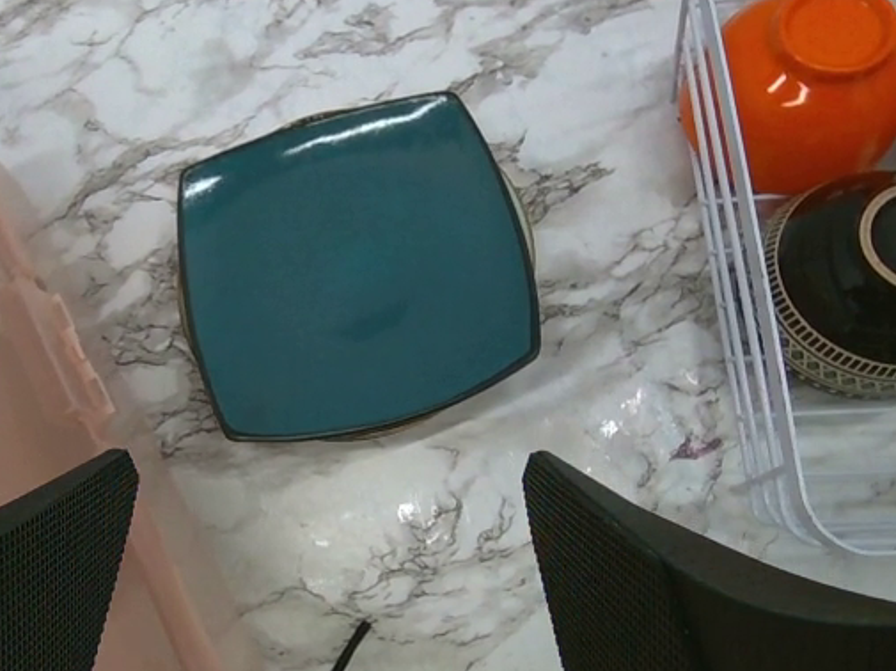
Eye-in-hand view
Q: To drag the rack near (833, 464) toward the centre of the photo, which way should it be pulled, left or right?
A: left
Q: Sharing only one half of the picture, right or left, which half would mostly leave out the orange bowl near (820, 52)?
A: left
